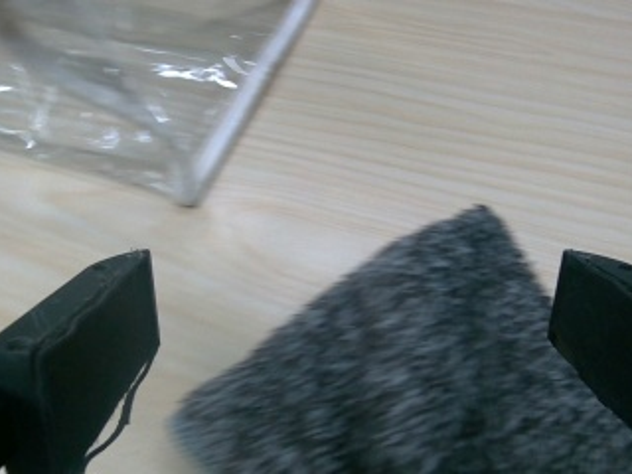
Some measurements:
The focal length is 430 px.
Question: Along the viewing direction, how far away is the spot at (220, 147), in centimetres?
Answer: approx. 21.6 centimetres

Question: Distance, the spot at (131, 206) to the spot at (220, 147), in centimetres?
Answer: approx. 5.2 centimetres

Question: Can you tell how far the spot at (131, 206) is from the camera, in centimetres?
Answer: approx. 19.6 centimetres

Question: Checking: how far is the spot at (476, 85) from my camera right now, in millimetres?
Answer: approx. 239 millimetres

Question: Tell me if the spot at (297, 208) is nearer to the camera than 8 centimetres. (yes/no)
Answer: no

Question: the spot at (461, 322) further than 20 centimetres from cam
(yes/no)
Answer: no

